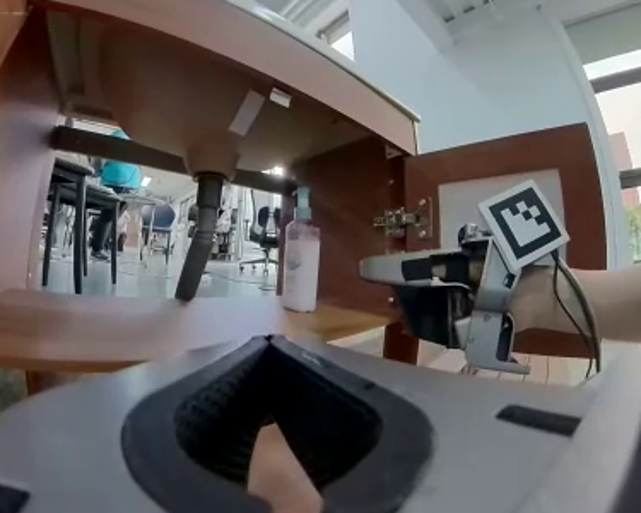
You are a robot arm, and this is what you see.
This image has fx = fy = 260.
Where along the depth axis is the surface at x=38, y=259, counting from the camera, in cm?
29.7 centimeters
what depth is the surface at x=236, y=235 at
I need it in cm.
455.4 centimeters
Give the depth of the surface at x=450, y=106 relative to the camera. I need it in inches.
85.3 inches
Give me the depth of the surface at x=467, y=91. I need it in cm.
203.3 centimeters
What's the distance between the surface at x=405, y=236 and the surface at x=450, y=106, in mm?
2484 millimeters
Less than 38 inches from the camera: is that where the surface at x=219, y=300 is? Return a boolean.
true
